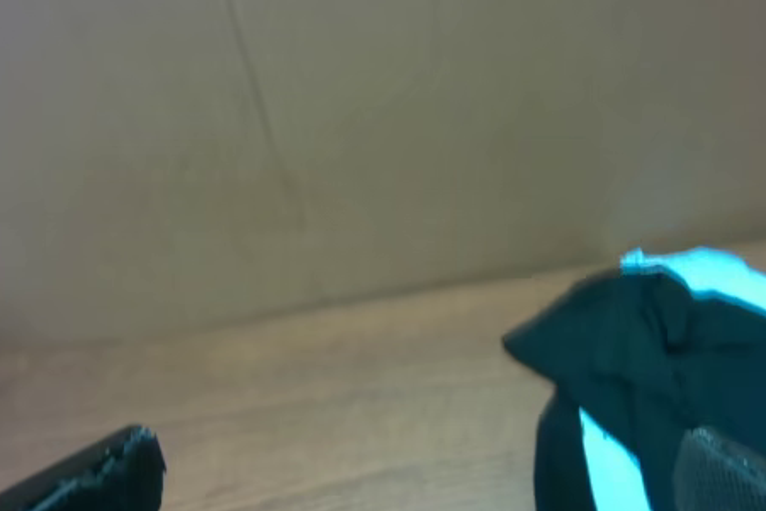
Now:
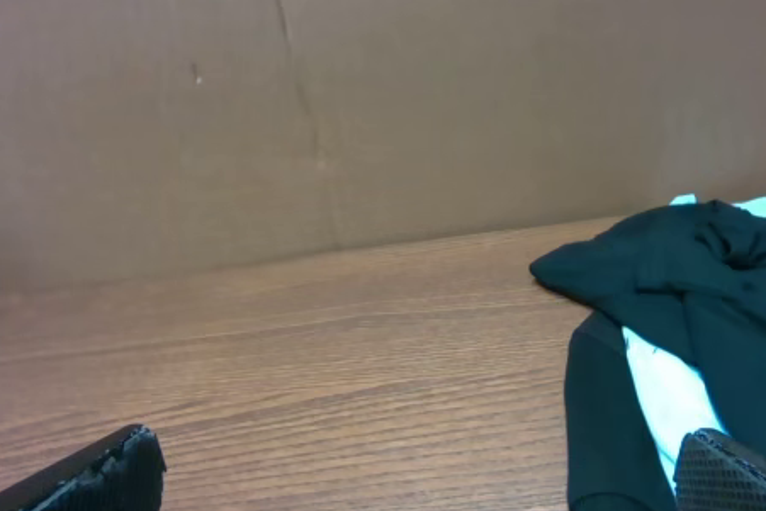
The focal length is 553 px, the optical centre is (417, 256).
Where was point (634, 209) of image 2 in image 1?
[589, 263]
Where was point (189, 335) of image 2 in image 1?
[202, 410]
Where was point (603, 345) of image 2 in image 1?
[565, 431]
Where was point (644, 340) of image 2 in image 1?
[596, 424]
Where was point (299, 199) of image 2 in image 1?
[288, 266]
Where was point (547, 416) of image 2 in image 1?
[522, 503]
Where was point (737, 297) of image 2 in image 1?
[672, 392]
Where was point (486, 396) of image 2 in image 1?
[471, 481]
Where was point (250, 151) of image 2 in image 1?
[240, 229]
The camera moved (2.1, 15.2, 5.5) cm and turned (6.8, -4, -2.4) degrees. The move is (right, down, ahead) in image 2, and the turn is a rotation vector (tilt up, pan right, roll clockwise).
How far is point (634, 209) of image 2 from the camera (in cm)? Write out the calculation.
In image 1: (589, 263)
Lens distortion: small
With the camera's turn undone = (589, 263) rotated by (-6.8, 4, 2.4) degrees = (632, 338)
Parallax in y = 338 − 209 = 129 px
Pixels from centre = 338 − 256 = 82 px
Depth = (focal length × move down − pixels from centre × move ahead) ÷ parallax = (553 × 15.2 − 82 × 5.5) ÷ 129 = (8405.6 − 451) ÷ 129 = 7954.6 ÷ 129 = 61.7 cm
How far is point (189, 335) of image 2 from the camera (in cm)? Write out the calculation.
In image 1: (202, 410)
Lens distortion: small
With the camera's turn undone = (202, 410) rotated by (-6.8, 4, 2.4) degrees = (230, 470)
Parallax in y = 470 − 335 = 135 px
Pixels from centre = 470 − 256 = 214 px
Depth = (focal length × move down − pixels from centre × move ahead) ÷ parallax = (553 × 15.2 − 214 × 5.5) ÷ 135 = (8405.6 − 1177) ÷ 135 = 7228.6 ÷ 135 = 53.5 cm
